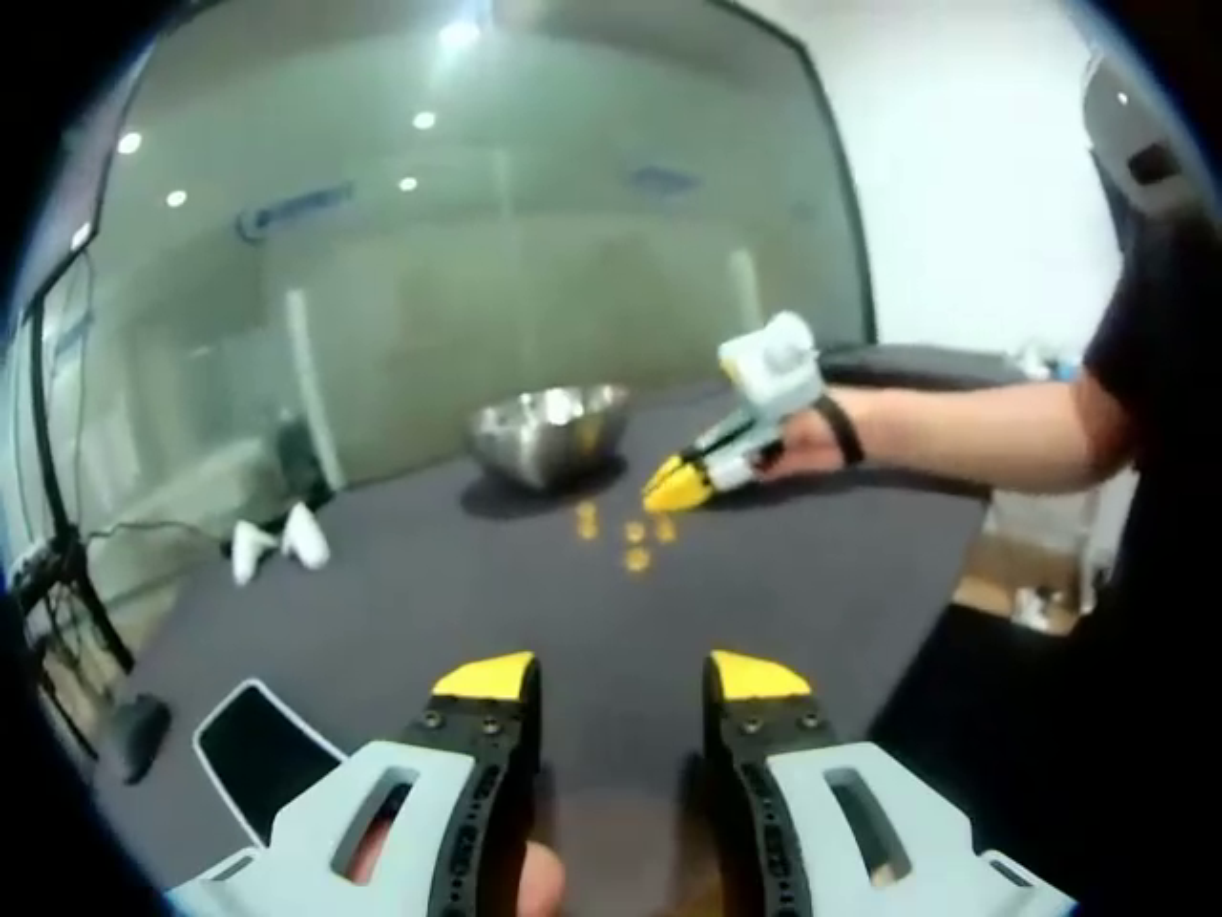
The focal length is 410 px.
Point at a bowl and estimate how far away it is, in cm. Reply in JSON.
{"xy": [548, 430], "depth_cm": 36.3}
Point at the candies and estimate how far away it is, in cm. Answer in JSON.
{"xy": [636, 532], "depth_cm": 33.2}
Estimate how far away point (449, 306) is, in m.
0.649
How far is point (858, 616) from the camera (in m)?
0.193
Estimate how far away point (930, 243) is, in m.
1.054
